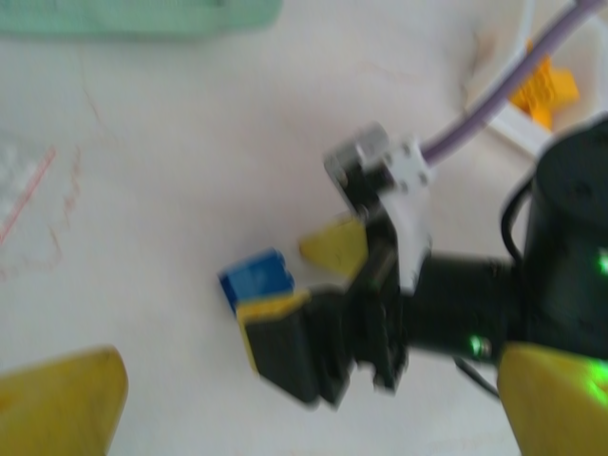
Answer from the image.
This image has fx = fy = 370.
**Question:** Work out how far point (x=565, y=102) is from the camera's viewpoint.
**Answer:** It's 0.401 m away.

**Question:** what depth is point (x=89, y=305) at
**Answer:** 0.241 m from the camera.

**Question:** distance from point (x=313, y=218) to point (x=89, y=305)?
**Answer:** About 0.175 m apart.

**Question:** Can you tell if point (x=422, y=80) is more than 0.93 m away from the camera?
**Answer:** no

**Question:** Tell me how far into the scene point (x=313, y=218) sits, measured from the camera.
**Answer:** Estimated at 0.316 m.

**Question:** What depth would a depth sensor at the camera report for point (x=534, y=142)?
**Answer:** Roughly 0.397 m from the viewpoint.

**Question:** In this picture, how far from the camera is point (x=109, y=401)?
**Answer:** Point (x=109, y=401) sits about 0.088 m away.

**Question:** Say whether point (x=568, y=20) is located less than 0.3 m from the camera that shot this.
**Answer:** yes

